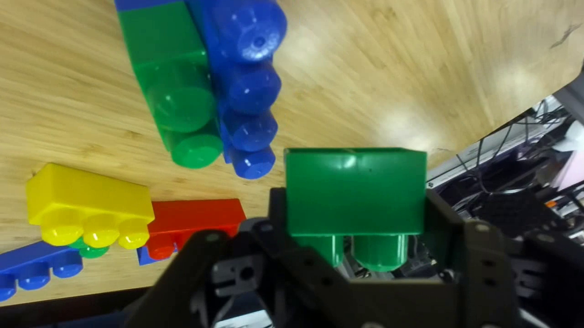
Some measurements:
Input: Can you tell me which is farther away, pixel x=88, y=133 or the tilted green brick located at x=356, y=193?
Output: pixel x=88, y=133
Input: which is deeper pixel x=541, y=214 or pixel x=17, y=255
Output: pixel x=541, y=214
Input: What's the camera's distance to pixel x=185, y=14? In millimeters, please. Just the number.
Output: 154
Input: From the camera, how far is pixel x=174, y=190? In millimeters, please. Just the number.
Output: 375
